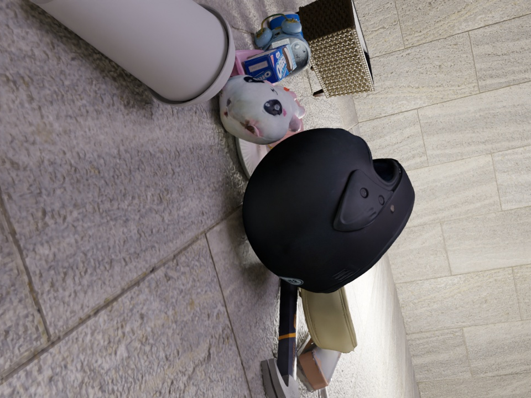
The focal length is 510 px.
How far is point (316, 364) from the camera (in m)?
1.012
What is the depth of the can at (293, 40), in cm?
134.4
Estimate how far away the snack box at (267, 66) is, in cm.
103.6
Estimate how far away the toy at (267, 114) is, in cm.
89.3
